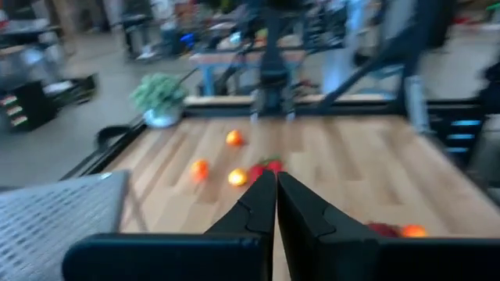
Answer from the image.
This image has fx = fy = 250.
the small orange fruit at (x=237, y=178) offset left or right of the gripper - 3.8 centimeters to the left
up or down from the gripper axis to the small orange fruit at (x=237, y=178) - down
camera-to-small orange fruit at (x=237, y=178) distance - 47.1 centimeters
